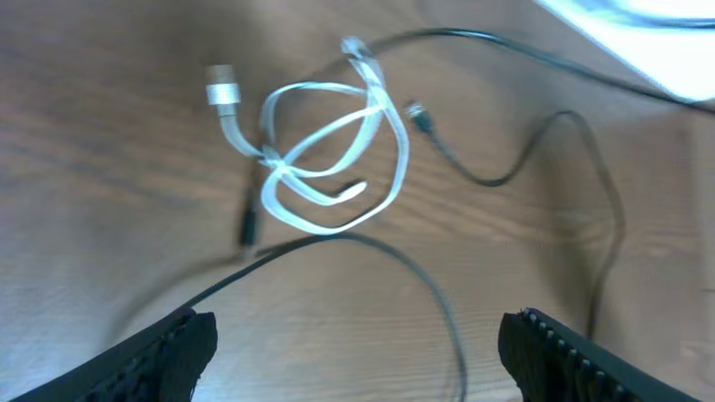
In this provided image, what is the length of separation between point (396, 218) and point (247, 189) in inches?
5.43

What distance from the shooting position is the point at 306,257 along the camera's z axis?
286 millimetres

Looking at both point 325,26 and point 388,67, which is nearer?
point 325,26

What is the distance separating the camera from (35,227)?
0.201m

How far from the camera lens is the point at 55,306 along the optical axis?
202mm

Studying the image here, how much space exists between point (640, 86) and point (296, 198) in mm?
746

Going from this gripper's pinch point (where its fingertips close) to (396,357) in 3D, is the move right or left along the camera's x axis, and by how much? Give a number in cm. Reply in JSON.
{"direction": "right", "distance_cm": 3.3}

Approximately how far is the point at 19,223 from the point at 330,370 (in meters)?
0.222

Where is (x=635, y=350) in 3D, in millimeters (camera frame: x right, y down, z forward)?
(431, 233, 563)

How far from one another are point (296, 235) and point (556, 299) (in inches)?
14.42

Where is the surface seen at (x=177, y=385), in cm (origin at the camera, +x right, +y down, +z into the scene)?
(-4.2, 4.3, 8.3)

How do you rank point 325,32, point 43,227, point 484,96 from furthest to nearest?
point 484,96 → point 325,32 → point 43,227

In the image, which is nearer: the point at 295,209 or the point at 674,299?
the point at 295,209

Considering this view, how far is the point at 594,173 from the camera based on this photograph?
552 mm

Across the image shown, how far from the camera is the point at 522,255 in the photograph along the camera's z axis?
0.433m

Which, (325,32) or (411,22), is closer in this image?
(325,32)

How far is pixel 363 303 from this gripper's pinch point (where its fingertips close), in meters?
0.220

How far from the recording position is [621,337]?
545 millimetres

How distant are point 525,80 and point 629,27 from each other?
0.267 metres

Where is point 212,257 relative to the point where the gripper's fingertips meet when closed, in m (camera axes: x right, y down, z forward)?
(-0.100, 0.005, 0.154)

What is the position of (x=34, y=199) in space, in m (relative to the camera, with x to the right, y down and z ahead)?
(-0.183, -0.001, 0.202)

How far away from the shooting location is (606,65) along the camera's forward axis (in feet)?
2.015

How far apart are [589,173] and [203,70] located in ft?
1.776

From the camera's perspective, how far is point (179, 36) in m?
0.252

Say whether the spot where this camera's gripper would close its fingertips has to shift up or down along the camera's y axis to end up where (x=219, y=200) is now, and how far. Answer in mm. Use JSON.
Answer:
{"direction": "up", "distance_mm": 35}

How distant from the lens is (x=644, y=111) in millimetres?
683

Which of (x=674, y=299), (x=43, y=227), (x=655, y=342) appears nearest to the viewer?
(x=43, y=227)
